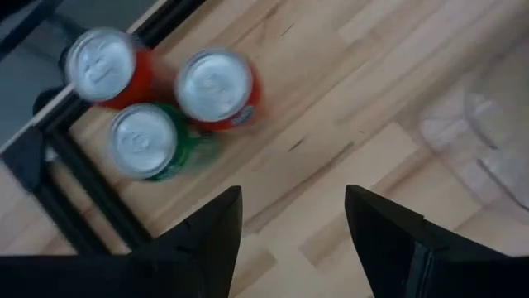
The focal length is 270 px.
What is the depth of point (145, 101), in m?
0.22
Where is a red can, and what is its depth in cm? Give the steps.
Pixel: (217, 87)
Edge pixels: (210, 48), (226, 130)
Apparent size = √((226 − 210)² + (130 − 48)²) = 84 px
True size ≈ 6.2 cm
Distance from the camera = focal length × true size / apparent size = 270 × 6.2 / 84 = 19.9 cm
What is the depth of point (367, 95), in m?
0.30
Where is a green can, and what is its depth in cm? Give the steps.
Pixel: (159, 147)
Edge pixels: (164, 104), (164, 180)
Apparent size = 180 − 104 = 76 px
True size ≈ 5.8 cm
Distance from the camera = focal length × true size / apparent size = 270 × 5.8 / 76 = 20.6 cm
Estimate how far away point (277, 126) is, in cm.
31.4
